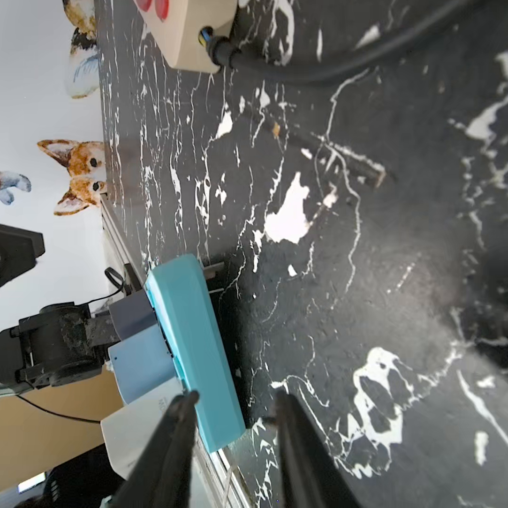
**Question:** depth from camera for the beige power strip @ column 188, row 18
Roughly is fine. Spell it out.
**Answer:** One hundred fifty-eight millimetres.

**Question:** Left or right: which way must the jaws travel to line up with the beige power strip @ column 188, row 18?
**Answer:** Left.

